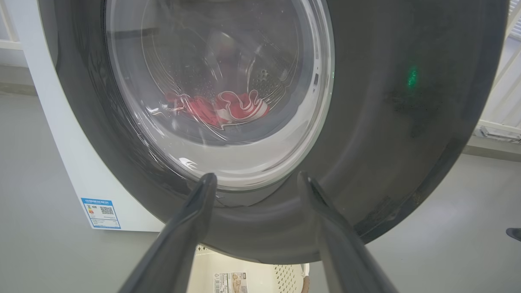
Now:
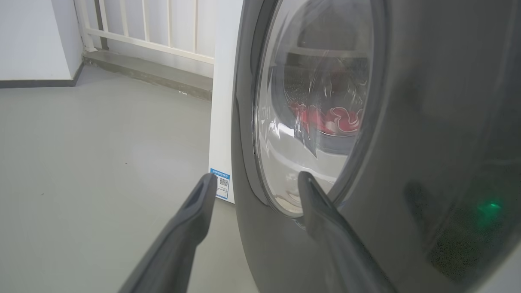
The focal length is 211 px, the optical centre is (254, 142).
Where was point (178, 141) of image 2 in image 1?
[44, 166]
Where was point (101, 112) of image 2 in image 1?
out of view
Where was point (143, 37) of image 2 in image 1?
out of view
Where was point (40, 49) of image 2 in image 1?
out of view
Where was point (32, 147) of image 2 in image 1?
out of view
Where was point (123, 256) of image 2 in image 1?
out of view
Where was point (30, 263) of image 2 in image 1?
out of view
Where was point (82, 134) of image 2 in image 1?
out of view
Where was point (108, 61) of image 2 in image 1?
out of view
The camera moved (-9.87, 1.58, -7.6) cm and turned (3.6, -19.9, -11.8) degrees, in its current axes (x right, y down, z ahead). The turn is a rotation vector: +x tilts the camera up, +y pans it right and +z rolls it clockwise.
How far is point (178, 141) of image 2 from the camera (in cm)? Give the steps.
Same point in image 1: (44, 166)
Lens distortion: too large to triangulate
Depth ≈ 99.0 cm
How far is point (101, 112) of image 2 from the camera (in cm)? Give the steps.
Same point in image 1: out of view, so can't triangulate
Depth ≈ 111.8 cm
